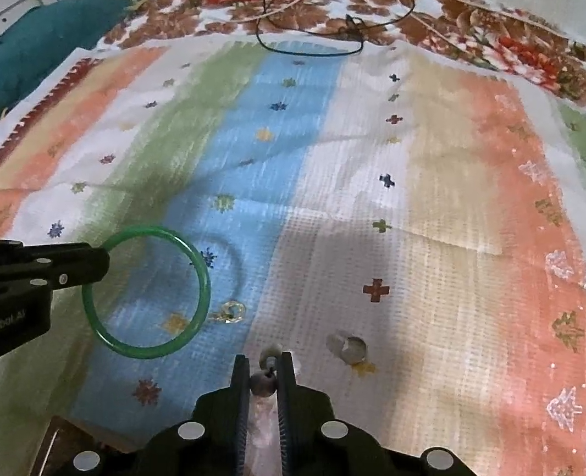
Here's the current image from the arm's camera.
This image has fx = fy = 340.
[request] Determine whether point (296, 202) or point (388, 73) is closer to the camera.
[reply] point (296, 202)
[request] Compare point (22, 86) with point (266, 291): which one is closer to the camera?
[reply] point (266, 291)
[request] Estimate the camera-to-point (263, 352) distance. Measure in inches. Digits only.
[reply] 8.7
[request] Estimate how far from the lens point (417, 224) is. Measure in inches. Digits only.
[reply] 11.0
